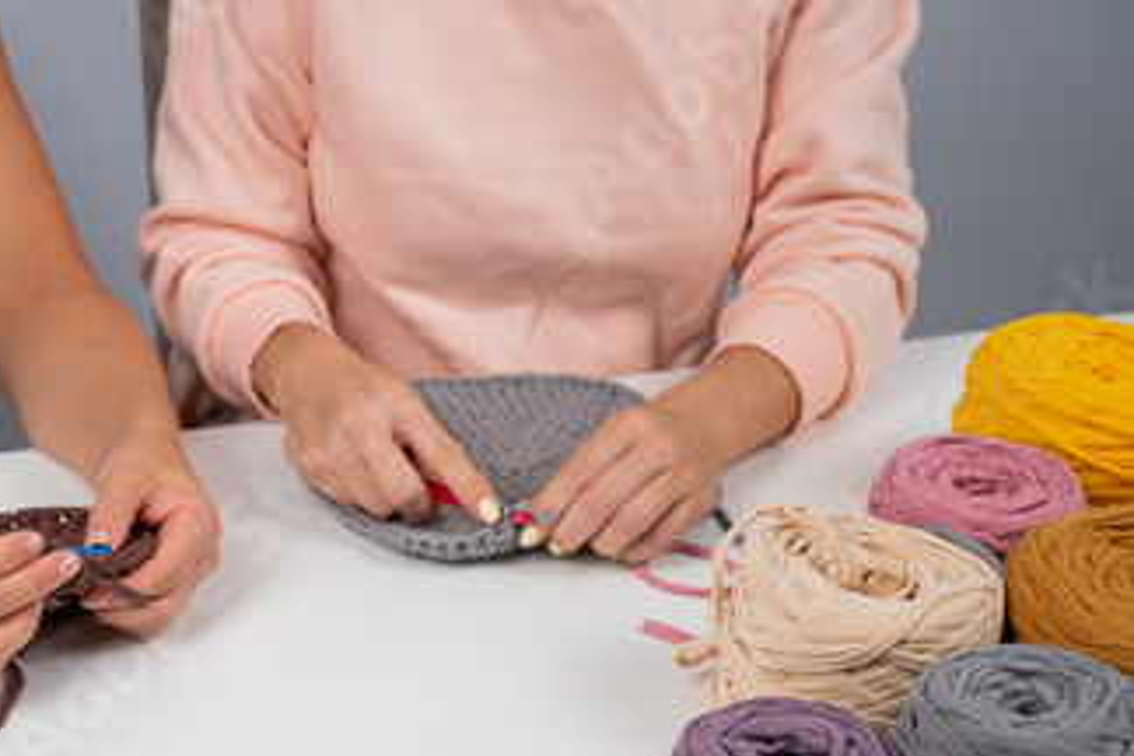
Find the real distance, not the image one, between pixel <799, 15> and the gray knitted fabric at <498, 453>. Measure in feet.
Around 0.9ft
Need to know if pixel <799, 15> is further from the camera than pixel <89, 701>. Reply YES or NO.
YES
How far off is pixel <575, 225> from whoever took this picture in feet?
Around 4.8ft
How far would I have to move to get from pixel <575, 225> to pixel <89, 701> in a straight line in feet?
Around 1.4ft
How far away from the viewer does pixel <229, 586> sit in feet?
Around 4.2ft
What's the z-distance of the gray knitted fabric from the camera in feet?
Around 4.4ft
